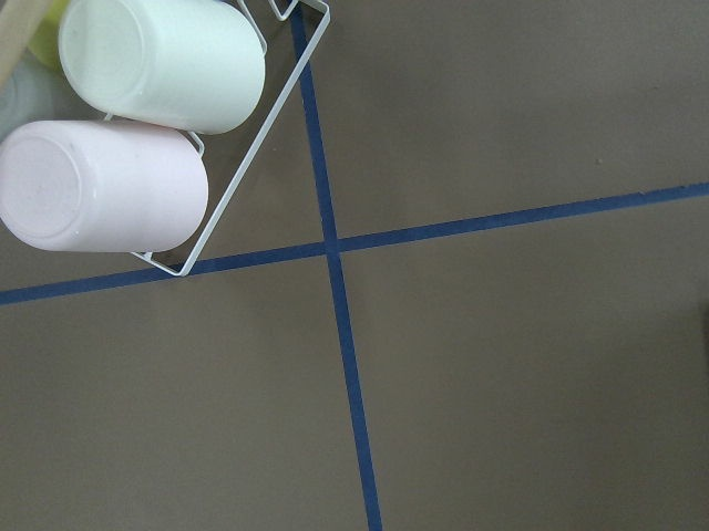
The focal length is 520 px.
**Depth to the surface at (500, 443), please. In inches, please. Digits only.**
14.8

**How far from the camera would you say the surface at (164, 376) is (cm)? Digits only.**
37.9

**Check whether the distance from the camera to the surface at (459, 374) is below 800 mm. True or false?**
True

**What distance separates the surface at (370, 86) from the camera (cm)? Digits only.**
38.5

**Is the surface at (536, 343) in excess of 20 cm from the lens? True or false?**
True

